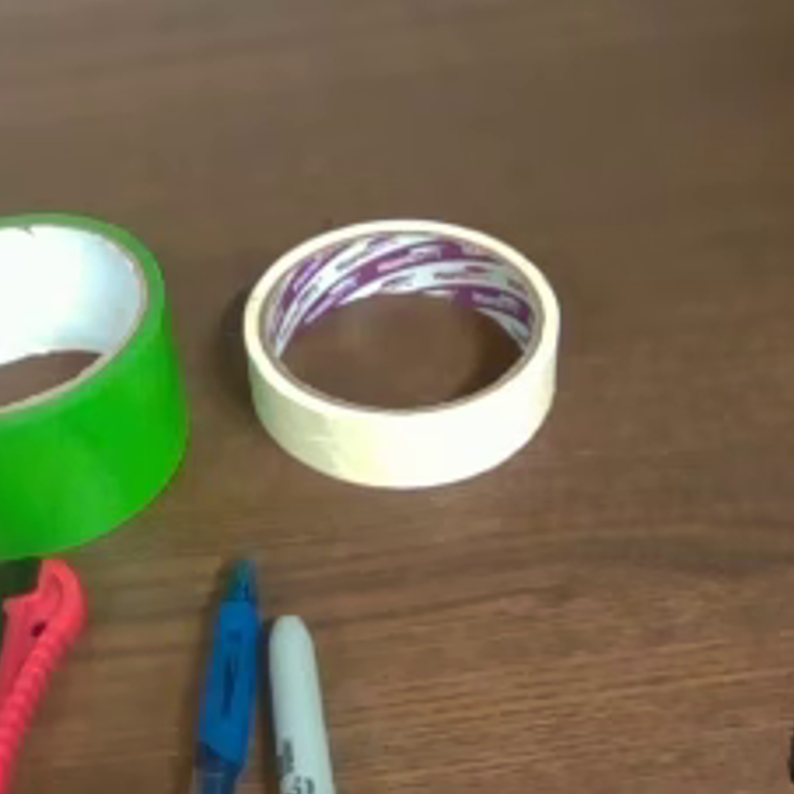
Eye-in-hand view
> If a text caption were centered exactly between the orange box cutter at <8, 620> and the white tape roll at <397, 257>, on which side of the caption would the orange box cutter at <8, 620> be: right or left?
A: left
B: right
A
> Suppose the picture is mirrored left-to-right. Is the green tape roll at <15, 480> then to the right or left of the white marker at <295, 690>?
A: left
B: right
B
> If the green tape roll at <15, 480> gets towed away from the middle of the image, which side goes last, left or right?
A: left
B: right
B
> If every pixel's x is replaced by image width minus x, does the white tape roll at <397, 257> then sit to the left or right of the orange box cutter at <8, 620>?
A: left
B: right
A
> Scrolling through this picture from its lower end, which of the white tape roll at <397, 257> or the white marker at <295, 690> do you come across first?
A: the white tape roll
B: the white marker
B
